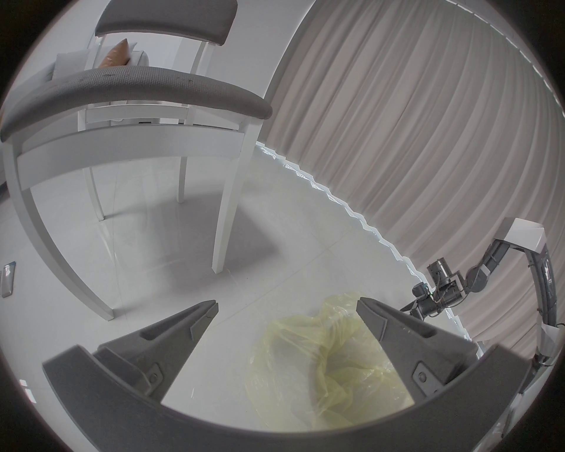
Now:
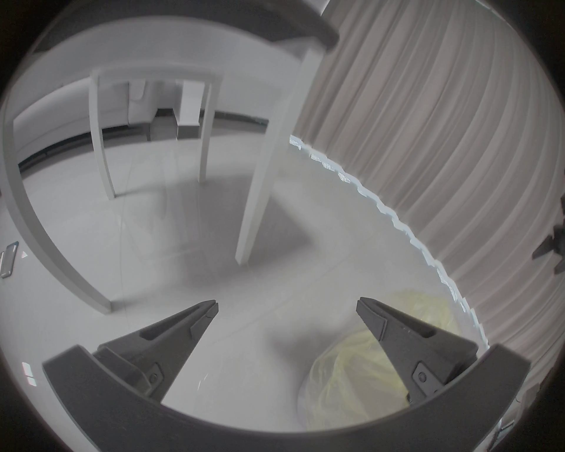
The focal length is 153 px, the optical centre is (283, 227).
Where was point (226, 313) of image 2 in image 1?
hidden
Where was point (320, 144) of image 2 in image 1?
[293, 154]
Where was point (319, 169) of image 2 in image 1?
[291, 179]
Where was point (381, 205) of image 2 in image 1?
[349, 210]
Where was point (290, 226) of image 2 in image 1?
[259, 237]
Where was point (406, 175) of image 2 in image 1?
[371, 182]
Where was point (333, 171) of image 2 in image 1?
[305, 179]
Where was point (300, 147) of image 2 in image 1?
[275, 157]
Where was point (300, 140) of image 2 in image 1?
[274, 151]
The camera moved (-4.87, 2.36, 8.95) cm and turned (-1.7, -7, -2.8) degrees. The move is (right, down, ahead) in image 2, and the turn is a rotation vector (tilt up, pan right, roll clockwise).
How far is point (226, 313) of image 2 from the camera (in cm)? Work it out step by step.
Match in image 1: hidden, so can't triangulate
Estimated depth ~ 28.1 cm
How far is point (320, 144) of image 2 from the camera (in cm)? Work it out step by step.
Match in image 1: (293, 154)
Lens distortion: too large to triangulate
Estimated depth ~ 139.8 cm
